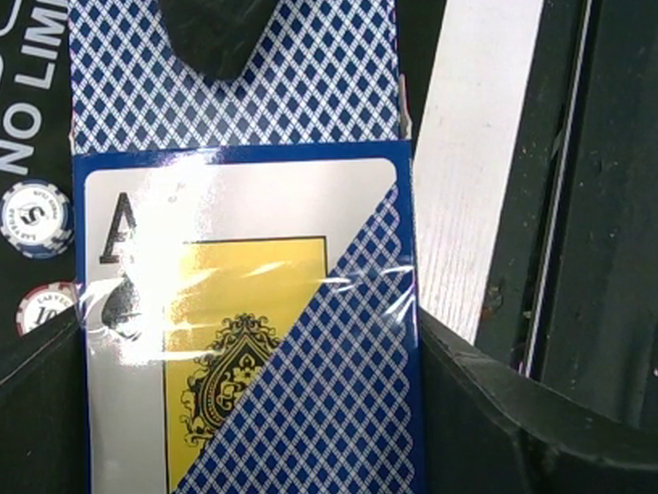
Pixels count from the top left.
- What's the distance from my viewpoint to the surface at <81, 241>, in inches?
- 4.6 in
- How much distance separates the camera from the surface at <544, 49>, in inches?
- 15.6 in
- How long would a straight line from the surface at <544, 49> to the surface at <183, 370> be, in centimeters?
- 35.4 cm
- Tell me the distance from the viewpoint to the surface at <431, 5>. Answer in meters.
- 0.392 m
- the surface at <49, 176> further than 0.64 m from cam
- no
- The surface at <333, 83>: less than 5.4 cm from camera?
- no
